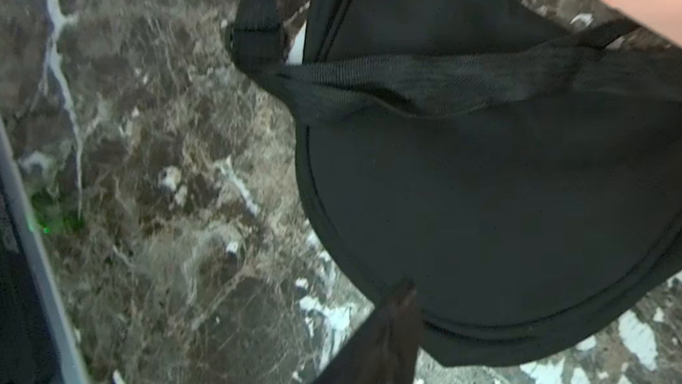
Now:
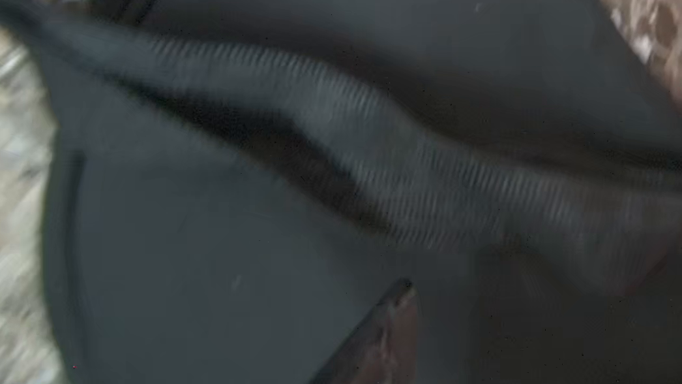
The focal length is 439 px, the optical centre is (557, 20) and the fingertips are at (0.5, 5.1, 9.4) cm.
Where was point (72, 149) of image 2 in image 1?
[304, 124]
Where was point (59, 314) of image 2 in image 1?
[313, 209]
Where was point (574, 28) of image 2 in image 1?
[500, 12]
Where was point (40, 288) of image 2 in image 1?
[300, 206]
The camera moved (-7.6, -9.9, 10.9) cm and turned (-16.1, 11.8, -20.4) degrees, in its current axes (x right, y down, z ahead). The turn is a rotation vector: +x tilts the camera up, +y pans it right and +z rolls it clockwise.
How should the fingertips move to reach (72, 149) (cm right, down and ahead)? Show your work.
In image 1: (304, 124)
Lens distortion: small
Without the rotation = (304, 124) rotated by (16.1, -11.8, 20.4) degrees = (164, -120)
Parallax in y = -120 - 149 = -269 px
Pixels from centre = -120 - 20 = -140 px
Depth = (focal length * move down - pixels from centre * move ahead) / parallax = (439 * (-9.9) - (-140) * 10.9) / (-269) = (-4346.1 - (-1526)) / (-269) = -2820.1 / (-269) = 10.5 cm
Right of the camera ≈ -11.7 cm
Down from the camera ≈ 2.9 cm
Offset = (right, down, depth) - fingertips = (-11.7, 2.9, 10.5) - (0.5, 5.1, 9.4) = (-12.2, -2.2, 1.1) cm
Between the fingers? no
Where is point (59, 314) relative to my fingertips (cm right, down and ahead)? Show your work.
In image 1: (313, 209)
Lens distortion: small
Without the rotation = (313, 209) rotated by (16.1, -11.8, 20.4) degrees = (160, -25)
Parallax in y = -25 - 314 = -339 px
Pixels from centre = -25 - 20 = -45 px
Depth = (focal length * move down - pixels from centre * move ahead) / parallax = (439 * (-9.9) - (-45) * 10.9) / (-339) = (-4346.1 - (-490.5)) / (-339) = -3855.6 / (-339) = 11.4 cm
Right of the camera ≈ -13.0 cm
Down from the camera ≈ 7.1 cm
Offset = (right, down, depth) - fingertips = (-13.0, 7.1, 11.4) - (0.5, 5.1, 9.4) = (-13.5, 2.0, 2.0) cm
Between the fingers? no
